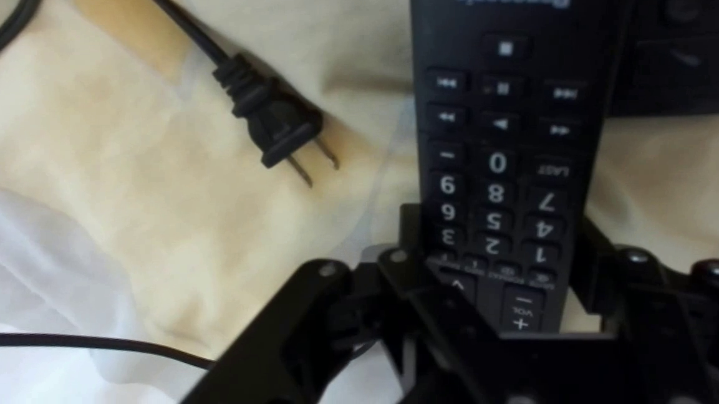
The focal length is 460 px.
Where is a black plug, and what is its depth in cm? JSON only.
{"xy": [284, 122], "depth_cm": 15.3}
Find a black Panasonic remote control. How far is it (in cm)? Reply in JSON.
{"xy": [522, 16], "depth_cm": 9.9}
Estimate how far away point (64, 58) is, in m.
0.15
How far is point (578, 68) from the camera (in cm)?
10.2
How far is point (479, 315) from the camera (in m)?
0.09
